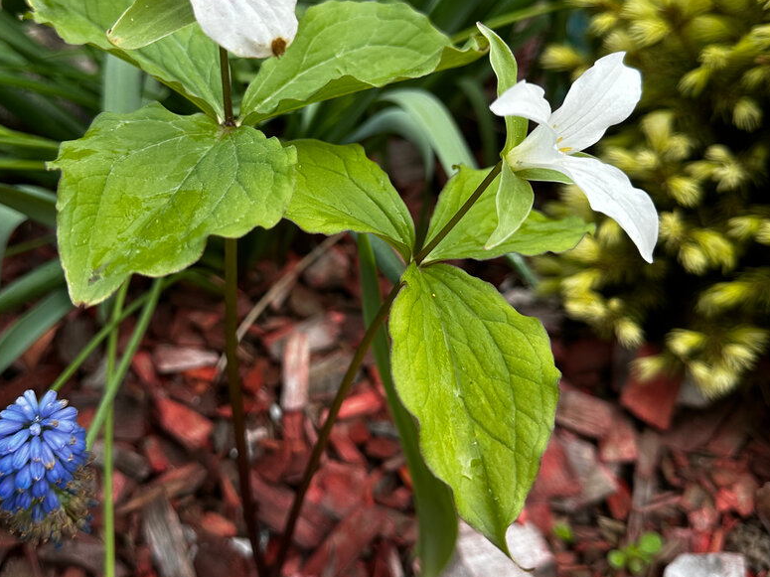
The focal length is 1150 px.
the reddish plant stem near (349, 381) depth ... 34.3 cm.
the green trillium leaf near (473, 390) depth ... 31.0 cm.
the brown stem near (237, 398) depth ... 36.3 cm.
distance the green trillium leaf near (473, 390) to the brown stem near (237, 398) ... 8.6 cm.
